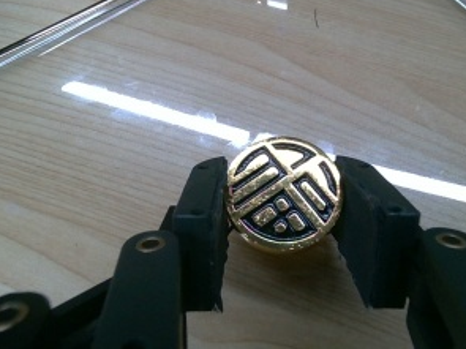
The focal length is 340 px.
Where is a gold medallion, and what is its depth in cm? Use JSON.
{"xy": [283, 187], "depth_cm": 8.8}
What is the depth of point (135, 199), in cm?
12.4
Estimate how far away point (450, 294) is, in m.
0.054
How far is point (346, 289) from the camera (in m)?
0.112
